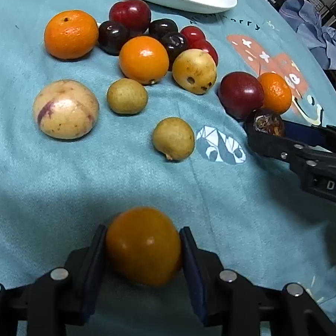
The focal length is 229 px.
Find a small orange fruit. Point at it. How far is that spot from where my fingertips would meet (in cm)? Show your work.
Where the fingertips would meet: at (142, 234), depth ≈ 13.1 cm
Small orange fruit: at (143, 245), depth ≈ 9.4 cm
Ahead = object depth - fingertip depth = 9.4 - 13.1 = -3.7 cm
Right of the fingertips ≈ 0.0 cm
Down from the fingertips ≈ -0.5 cm
Distance = sqrt(ahead^2 + right^2 + down^2) = sqrt((-3.7)^2 + 0.0^2 + (-0.5)^2) = 3.7 cm
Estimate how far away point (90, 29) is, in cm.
14.7
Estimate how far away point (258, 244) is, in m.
0.15
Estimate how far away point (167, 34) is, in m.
0.17
